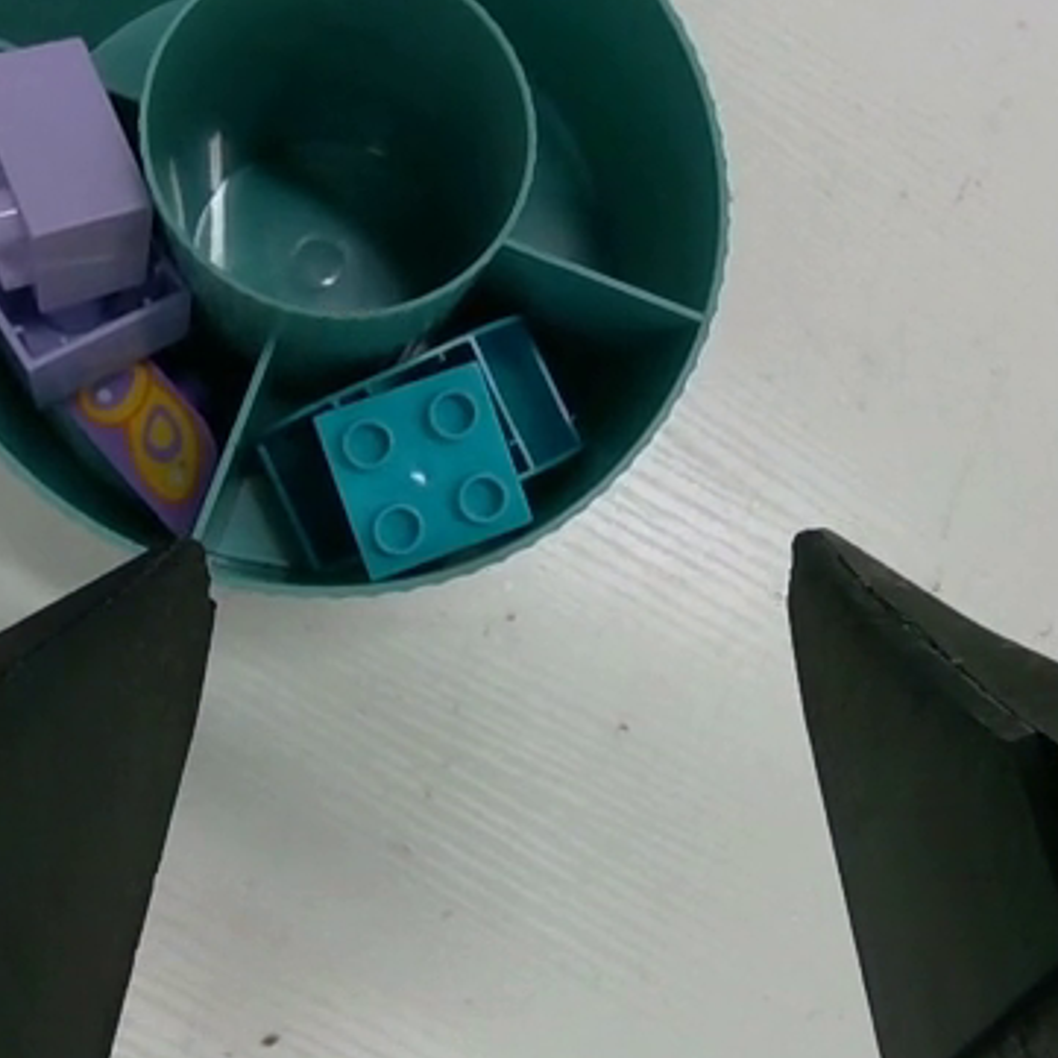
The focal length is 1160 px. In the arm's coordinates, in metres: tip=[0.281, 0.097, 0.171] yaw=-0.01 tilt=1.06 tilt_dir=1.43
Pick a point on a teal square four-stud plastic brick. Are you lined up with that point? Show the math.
Teal square four-stud plastic brick: at (420, 455)
Going straight down, the gripper lands at: (438, 577)
Gap right in the picture: about -0.002 m
Gap up in the picture: about 0.022 m
Picture right, in the arm's axes = (cos(yaw), sin(yaw)) = (cos(-0.01), sin(-0.01)) = (1.000, -0.010)
Picture up, in the arm's axes = (-sin(yaw), cos(yaw)) = (0.010, 1.000)
Move = gap right * picture right + gap up * picture up = -0.002 * (1.000, -0.010) + 0.022 * (0.010, 1.000) = (-0.002, 0.022) m
Goal = tip + move = (0.281, 0.097) + (-0.002, 0.022) = (0.279, 0.119) m
Length of the move = sqrt((-0.002)^2 + 0.022^2) = 0.022 m
Lined up (within 0.02 m)? 0.022 >= 0.02, so no
